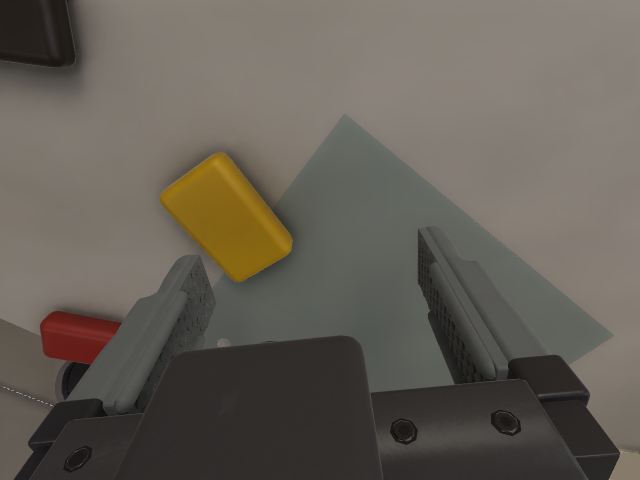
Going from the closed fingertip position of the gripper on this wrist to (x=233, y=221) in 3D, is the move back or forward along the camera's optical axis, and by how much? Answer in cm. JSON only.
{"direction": "forward", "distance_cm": 3.5}

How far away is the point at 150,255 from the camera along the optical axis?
226 millimetres

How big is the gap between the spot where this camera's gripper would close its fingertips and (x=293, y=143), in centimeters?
7.5

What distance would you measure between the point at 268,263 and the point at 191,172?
0.07 metres

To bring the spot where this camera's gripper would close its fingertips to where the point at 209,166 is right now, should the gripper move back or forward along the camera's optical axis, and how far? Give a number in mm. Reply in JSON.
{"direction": "forward", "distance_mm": 21}

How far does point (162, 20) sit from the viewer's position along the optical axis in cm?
16.4

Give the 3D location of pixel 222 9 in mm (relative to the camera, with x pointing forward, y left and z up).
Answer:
(162, 45, 108)

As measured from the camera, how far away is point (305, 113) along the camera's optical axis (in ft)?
0.61

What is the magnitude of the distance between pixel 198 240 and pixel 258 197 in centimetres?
4.2

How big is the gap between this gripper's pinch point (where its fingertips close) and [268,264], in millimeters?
56

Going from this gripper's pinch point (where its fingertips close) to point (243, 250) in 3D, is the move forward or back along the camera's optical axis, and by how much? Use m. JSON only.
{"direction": "forward", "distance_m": 0.044}

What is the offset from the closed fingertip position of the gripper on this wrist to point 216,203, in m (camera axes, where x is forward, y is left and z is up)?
(0.030, 0.052, 0.032)

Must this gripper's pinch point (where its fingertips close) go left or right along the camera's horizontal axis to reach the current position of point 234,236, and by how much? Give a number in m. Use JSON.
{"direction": "left", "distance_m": 0.044}

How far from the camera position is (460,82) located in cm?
17.8

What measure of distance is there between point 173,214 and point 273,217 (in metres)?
0.06

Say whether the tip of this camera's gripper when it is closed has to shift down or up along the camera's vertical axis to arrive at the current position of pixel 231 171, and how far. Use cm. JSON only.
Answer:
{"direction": "up", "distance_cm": 4.9}

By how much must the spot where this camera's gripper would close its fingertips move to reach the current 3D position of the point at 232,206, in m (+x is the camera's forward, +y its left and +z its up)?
(0.030, 0.043, 0.031)

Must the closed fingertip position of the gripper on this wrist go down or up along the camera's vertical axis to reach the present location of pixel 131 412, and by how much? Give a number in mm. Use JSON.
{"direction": "down", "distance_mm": 34}

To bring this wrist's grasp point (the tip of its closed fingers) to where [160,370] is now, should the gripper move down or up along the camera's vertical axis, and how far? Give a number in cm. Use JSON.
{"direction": "down", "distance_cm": 2.9}

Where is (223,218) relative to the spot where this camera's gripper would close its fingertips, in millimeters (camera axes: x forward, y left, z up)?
(34, 49, 24)
